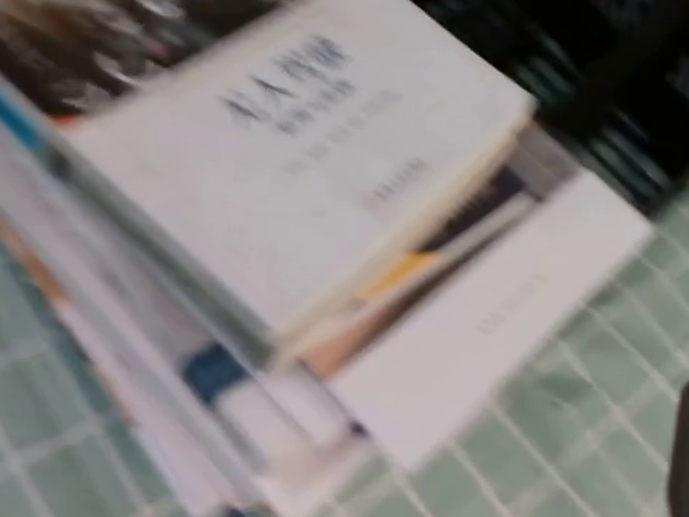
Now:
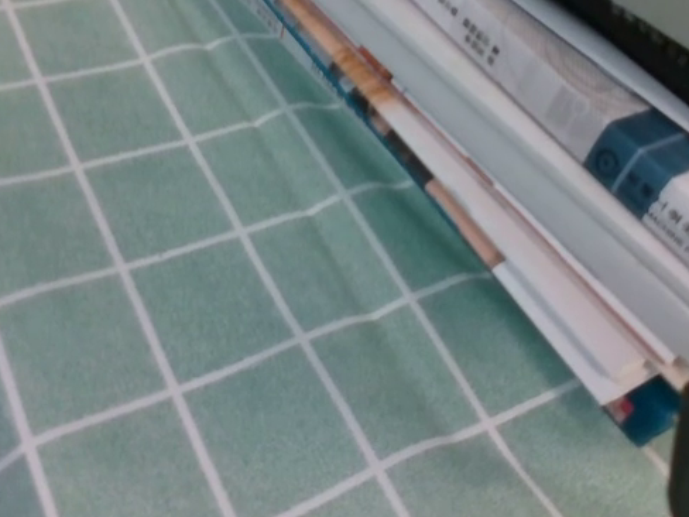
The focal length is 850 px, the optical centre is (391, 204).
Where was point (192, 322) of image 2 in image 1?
out of view
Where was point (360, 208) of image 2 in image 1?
[55, 352]
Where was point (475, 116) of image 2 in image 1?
[115, 332]
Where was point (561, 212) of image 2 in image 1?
[167, 401]
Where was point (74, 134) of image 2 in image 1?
out of view
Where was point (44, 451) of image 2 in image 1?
out of view
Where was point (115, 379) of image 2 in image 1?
out of view
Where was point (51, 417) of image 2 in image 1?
out of view
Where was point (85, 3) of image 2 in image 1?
out of view
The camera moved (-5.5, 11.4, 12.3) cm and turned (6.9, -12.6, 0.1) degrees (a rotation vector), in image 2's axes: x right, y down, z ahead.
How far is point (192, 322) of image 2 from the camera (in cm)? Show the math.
Same point in image 1: out of view, so can't triangulate
Estimated depth: about 24.3 cm
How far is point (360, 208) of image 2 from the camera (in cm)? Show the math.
Same point in image 1: (55, 352)
Lens distortion: small
With the camera's turn undone = (55, 352) rotated by (-6.9, 12.6, -0.1) degrees = (251, 449)
Parallax in y = 449 - 208 = 241 px
Pixels from centre = 449 - 204 = 245 px
Depth = (focal length * move down - pixels from centre * move ahead) / parallax = (850 * 11.4 - 245 * 12.3) / 241 = (9690 - 3013.5) / 241 = 6676.5 / 241 = 27.7 cm
